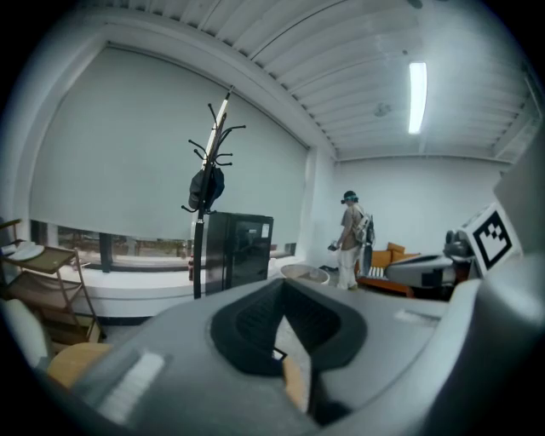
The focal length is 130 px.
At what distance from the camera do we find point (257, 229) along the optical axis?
89.4cm

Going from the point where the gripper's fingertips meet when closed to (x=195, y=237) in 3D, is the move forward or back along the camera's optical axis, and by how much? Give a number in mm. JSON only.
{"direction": "forward", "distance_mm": 562}

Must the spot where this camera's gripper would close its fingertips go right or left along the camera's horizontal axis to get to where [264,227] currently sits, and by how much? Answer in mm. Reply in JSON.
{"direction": "left", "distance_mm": 100}

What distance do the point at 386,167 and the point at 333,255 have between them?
86.58 inches

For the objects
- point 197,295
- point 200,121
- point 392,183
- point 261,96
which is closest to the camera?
point 197,295

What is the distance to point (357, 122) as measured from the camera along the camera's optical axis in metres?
1.631

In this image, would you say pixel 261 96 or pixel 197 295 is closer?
pixel 197 295

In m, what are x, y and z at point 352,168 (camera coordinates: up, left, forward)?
(1.034, -1.697, 2.543)

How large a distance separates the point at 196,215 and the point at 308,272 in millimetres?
1494

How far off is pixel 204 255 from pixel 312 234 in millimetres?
1716

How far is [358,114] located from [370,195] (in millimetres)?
1549

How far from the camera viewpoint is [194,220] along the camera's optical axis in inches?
41.85

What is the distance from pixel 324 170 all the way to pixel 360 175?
0.872 m

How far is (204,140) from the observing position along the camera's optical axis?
3.404ft

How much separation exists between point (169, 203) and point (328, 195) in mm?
2609

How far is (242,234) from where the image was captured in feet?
2.622

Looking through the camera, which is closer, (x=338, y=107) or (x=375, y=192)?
(x=338, y=107)

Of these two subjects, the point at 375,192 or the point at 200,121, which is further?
the point at 375,192

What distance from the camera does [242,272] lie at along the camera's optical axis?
811 mm

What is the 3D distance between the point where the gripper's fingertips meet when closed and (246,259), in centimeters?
79.5

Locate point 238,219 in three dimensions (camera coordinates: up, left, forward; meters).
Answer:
(-0.030, 0.235, 0.775)

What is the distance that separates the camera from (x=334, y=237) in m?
2.698

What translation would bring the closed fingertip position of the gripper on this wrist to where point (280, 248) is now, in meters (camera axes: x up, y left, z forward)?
(-0.546, -0.057, 2.116)

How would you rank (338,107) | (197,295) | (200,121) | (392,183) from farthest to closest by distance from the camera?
(392,183) → (338,107) → (200,121) → (197,295)

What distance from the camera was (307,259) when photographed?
2.178 metres

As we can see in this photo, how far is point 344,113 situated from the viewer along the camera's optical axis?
154.8 cm

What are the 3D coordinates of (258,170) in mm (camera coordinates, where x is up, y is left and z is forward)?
(537, 226, 1522)
